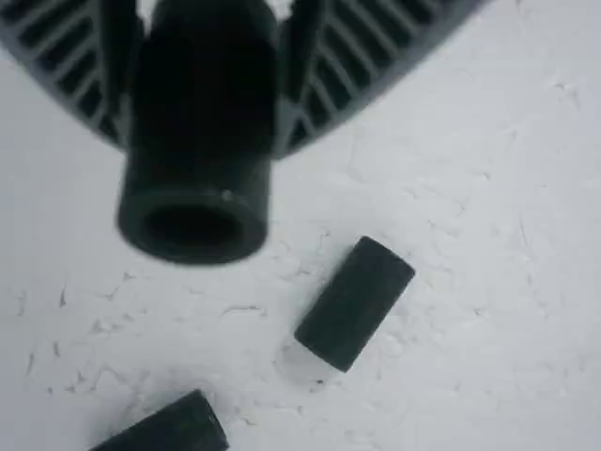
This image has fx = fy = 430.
1. Tell me the distance between the spot at x=599, y=215 and the spot at x=598, y=321. (in millimetres) Answer in JSON.
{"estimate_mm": 50}
2. The spot at x=598, y=321 — depth (millimetres)? Answer in JSON.
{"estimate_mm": 200}
3. depth of the spot at x=599, y=215
(in millimetres) Answer in JSON.
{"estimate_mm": 204}
4. I need to know: is the spot at x=598, y=325 over 300 millimeters from the camera? Answer in JSON.
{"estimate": false}
